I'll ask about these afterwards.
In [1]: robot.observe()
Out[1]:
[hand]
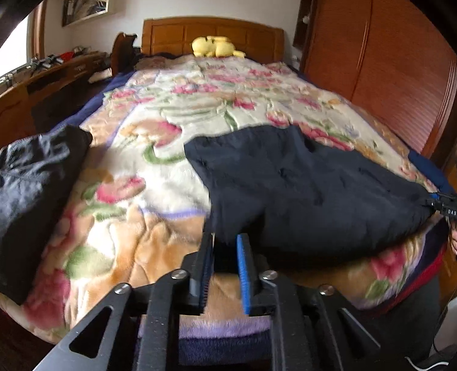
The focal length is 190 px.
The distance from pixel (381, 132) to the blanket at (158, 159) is eighty-six centimetres.
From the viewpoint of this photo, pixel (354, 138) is fifty-four centimetres away.
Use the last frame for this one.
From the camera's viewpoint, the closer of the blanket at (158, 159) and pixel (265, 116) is the blanket at (158, 159).
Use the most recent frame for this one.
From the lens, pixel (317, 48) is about one hundred fifteen centimetres away.
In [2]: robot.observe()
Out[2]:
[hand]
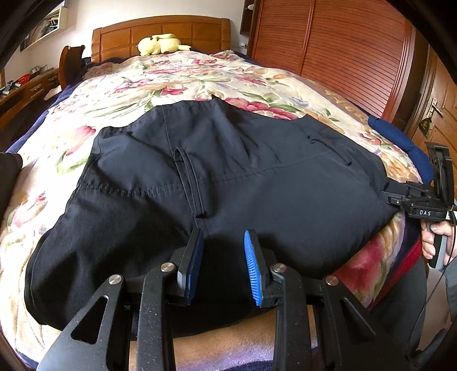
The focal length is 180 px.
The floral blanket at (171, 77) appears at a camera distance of sixty-two centimetres.
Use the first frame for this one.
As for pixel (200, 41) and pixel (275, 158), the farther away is pixel (200, 41).
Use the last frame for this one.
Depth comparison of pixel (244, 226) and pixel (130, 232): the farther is pixel (244, 226).
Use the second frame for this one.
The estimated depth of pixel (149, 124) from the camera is twenty-two centimetres.
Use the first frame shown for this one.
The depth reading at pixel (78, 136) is twenty-seven centimetres.
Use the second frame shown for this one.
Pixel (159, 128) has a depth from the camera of twenty-two centimetres.
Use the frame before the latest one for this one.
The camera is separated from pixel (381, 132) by sixty centimetres.
